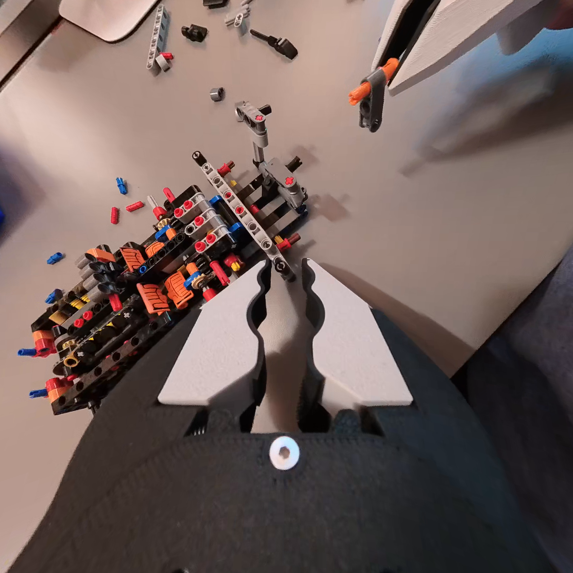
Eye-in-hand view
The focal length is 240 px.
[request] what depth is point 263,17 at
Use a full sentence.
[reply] Relative to the camera, point 263,17 sits at a depth of 0.226 meters.
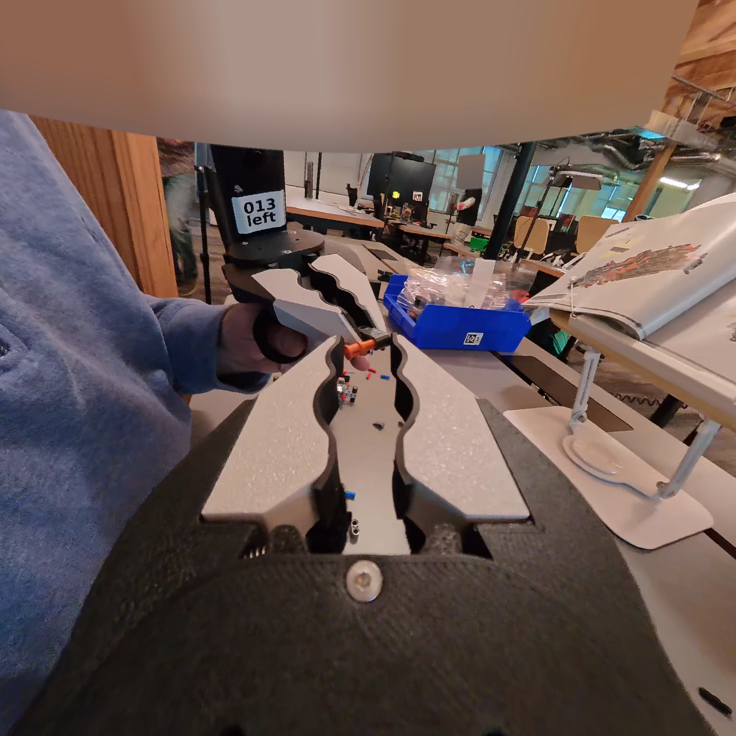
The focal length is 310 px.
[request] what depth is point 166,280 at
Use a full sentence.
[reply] Relative to the camera, point 166,280 sits at a depth of 0.702 meters.
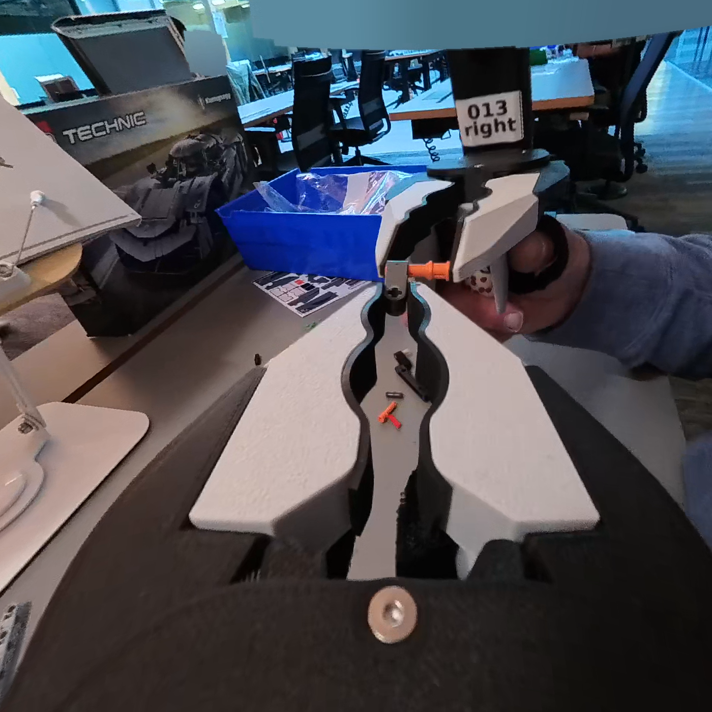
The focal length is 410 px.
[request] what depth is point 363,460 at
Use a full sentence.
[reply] Relative to the camera, point 363,460 sits at a depth of 0.075 meters.
